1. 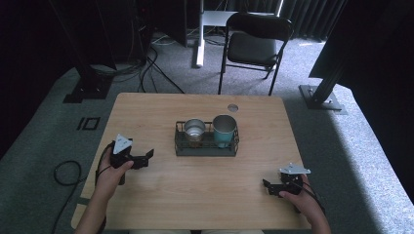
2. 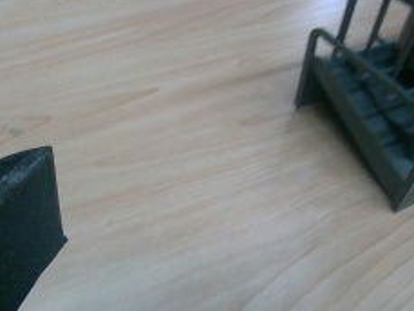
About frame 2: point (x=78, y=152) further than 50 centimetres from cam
No
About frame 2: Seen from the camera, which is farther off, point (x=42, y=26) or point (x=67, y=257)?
Point (x=42, y=26)
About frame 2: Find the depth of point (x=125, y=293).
17.3 centimetres
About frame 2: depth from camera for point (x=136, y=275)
17.9 centimetres
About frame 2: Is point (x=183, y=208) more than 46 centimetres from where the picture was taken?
No
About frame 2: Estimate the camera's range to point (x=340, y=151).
23.6 centimetres
